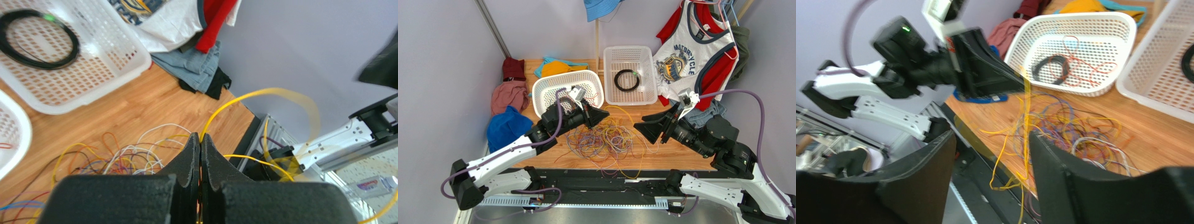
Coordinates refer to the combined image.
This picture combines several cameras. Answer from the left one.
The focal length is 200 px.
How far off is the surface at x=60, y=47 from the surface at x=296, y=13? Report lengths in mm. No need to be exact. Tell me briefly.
Best guess: 612 mm.

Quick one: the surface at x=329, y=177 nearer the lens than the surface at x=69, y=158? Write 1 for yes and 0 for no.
0

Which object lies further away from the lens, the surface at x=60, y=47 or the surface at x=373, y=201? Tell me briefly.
It would be the surface at x=373, y=201.

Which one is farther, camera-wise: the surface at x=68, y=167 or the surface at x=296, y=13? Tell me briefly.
The surface at x=296, y=13 is deeper.

